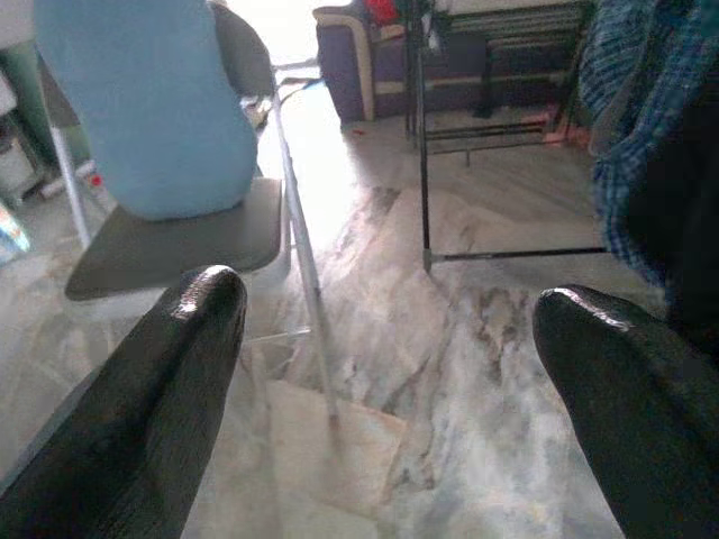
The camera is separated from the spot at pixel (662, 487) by 6.7 cm.
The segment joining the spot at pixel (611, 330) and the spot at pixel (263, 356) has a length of 107.9 cm.
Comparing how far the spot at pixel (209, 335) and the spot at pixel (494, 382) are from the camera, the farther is the spot at pixel (494, 382).
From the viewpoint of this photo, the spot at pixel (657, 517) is 6.8 cm away.
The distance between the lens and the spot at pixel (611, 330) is 7.8 cm.
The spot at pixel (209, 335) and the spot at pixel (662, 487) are 7.3 cm apart.
